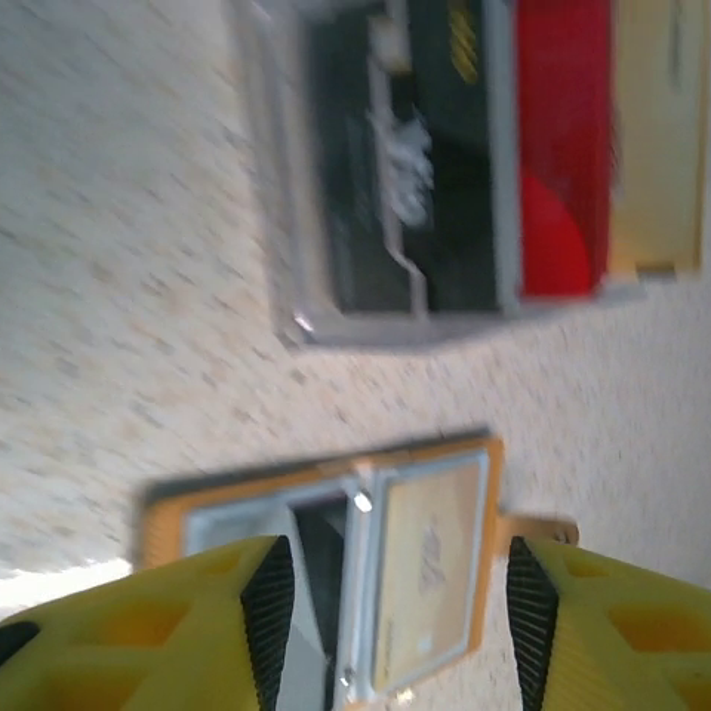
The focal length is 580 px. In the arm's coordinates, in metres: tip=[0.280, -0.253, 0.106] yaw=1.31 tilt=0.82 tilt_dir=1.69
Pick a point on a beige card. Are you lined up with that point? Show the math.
Beige card: at (428, 569)
Where the gripper would land if lowered vertically: (160, 430)
Gap right in the image ~ 0.098 m
Gap up in the image ~ -0.079 m
Image right, in the arm's axes = (cos(yaw), sin(yaw)) = (cos(1.31), sin(1.31)) = (0.258, 0.966)
Image up, in the arm's axes = (-sin(yaw), cos(yaw)) = (-0.966, 0.258)
Move = gap right * image right + gap up * image up = 0.098 * (0.258, 0.966) + (-0.079) * (-0.966, 0.258) = (0.102, 0.074) m
Goal = tip + move = (0.280, -0.253) + (0.102, 0.074) = (0.382, -0.179) m
Distance to move = sqrt(0.102**2 + 0.074**2) = 0.126 m
Lined up (within 0.02 m)? 0.126 >= 0.02, so no
